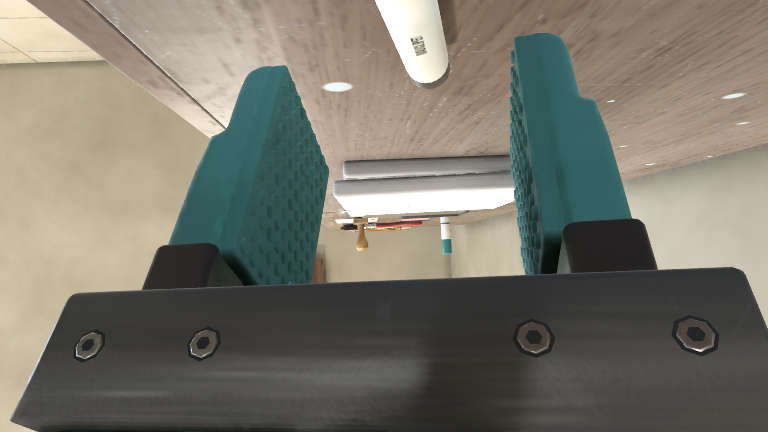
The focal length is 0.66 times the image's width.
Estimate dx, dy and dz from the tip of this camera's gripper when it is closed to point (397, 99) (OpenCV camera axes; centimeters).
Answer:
(0.1, -3.7, 14.8)

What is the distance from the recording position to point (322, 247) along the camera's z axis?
2.19 meters

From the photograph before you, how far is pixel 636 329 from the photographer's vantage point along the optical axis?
2.36 inches

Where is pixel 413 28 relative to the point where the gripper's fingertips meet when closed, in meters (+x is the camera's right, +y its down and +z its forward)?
(0.003, -0.029, 0.021)

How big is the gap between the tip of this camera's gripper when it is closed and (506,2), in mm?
73

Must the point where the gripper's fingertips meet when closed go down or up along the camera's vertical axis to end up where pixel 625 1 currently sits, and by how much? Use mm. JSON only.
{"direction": "up", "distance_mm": 48}

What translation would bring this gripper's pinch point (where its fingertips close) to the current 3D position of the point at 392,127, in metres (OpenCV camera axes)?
(0.000, -0.033, 0.211)

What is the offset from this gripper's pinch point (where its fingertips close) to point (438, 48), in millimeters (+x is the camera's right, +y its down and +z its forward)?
(12, -31, 45)

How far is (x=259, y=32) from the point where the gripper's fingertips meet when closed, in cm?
8.7

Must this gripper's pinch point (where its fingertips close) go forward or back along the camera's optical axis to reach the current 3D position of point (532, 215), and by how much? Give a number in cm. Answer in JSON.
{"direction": "back", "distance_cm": 4.2}

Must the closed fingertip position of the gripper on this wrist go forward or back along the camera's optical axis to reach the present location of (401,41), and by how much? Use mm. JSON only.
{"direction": "forward", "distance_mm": 32}

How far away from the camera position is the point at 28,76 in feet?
7.19

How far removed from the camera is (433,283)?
2.71 inches

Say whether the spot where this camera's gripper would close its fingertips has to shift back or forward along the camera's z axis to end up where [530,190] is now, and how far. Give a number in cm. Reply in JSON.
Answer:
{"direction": "back", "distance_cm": 3.6}

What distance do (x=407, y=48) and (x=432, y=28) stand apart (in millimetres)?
12

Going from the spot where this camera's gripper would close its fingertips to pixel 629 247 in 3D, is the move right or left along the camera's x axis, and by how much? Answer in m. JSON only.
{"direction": "right", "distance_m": 0.029}

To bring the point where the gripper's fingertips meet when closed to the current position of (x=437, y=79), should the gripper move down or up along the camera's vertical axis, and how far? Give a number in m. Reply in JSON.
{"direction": "up", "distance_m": 0.027}

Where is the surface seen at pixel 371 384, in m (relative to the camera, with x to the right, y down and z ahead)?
(-0.002, 0.020, 0.062)

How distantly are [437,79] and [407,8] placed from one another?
6.4cm
